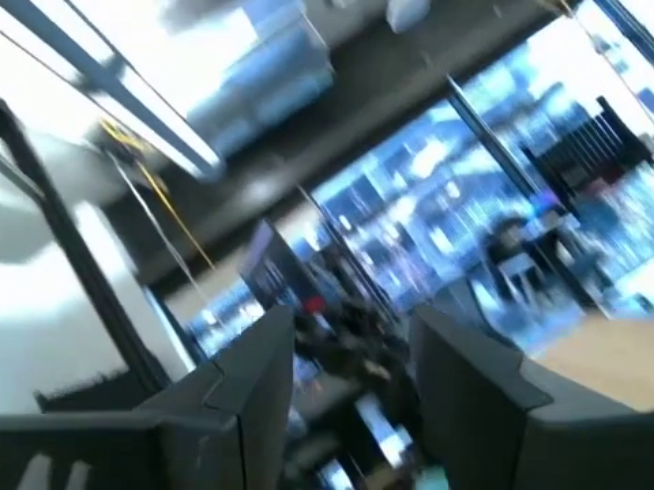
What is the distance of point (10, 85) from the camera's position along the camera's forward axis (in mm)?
2457

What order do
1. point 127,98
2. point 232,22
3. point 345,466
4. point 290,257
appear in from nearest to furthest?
point 345,466 → point 290,257 → point 127,98 → point 232,22

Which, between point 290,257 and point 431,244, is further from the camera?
point 431,244

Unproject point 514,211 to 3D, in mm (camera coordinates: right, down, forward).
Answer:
(1587, -284, 3782)

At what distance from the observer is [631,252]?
341.9 centimetres

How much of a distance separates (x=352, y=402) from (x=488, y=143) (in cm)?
333.7

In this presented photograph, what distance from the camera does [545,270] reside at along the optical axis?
11.506 feet

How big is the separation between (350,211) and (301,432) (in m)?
2.723

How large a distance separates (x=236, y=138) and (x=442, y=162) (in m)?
1.814

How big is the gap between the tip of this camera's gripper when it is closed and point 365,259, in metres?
3.699

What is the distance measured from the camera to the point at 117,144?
350.0 centimetres

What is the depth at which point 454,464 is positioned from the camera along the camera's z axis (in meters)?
0.082

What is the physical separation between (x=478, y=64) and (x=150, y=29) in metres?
2.941

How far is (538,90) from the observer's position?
3949mm

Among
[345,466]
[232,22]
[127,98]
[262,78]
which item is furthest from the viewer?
[262,78]

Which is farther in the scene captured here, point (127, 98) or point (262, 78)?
point (262, 78)

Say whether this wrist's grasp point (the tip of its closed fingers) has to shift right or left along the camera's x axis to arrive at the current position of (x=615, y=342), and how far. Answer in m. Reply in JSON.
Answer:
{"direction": "right", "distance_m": 0.261}

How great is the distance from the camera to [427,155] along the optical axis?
3916mm

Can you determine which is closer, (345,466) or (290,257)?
(345,466)

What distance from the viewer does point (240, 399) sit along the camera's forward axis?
6.1 cm

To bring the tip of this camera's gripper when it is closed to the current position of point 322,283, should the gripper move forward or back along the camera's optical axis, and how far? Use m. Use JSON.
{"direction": "forward", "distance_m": 1.226}

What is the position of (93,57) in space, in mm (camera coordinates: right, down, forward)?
(-842, -676, 1559)

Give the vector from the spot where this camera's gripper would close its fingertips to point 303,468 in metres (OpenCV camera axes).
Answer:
(-0.067, 0.540, 0.987)

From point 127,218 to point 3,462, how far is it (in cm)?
430.4

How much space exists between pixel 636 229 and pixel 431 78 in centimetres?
209.5

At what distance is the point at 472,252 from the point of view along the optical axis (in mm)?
3731

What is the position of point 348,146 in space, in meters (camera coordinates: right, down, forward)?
(0.188, -0.886, 3.974)
